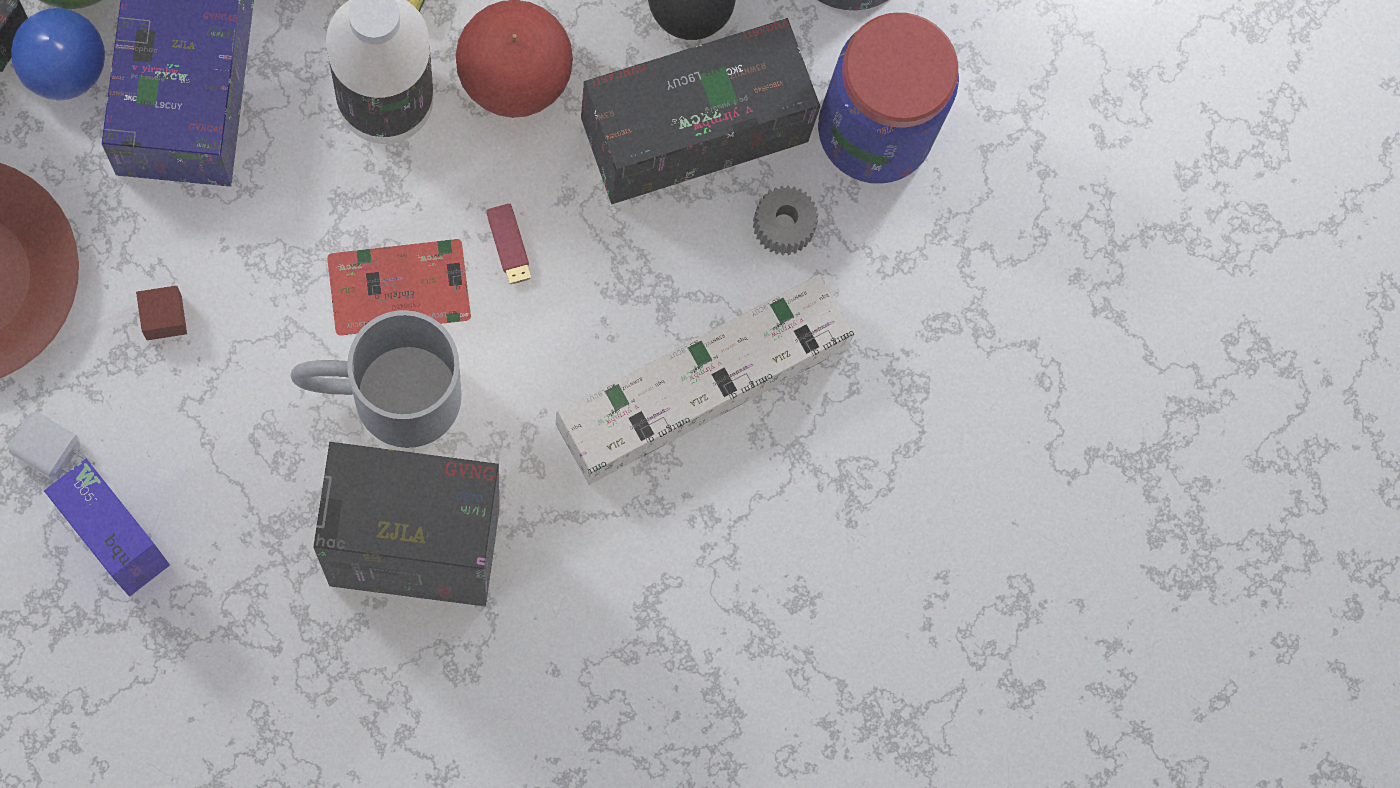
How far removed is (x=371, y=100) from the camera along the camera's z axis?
176.5 centimetres

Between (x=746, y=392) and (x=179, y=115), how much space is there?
15.32 inches

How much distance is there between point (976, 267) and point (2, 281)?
619mm

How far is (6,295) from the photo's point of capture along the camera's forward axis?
181.1 centimetres

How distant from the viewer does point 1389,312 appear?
187.2 centimetres

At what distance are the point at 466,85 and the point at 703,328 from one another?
0.705 ft

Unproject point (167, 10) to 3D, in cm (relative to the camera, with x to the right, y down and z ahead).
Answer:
(-33.0, -23.8, 178.8)

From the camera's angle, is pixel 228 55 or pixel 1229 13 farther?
pixel 1229 13

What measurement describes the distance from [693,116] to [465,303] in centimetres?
19.0

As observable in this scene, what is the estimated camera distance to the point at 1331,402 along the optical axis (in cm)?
185.6

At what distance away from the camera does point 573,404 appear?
70.19 inches

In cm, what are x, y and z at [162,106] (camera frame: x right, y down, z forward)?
(-33.1, -17.7, 177.5)

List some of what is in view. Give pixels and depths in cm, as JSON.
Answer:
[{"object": "box", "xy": [704, 379], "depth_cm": 179.2}, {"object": "gear", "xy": [789, 207], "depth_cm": 184.2}]

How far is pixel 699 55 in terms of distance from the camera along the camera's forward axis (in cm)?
179.7

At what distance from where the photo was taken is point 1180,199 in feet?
6.16

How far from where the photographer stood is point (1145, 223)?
73.77 inches
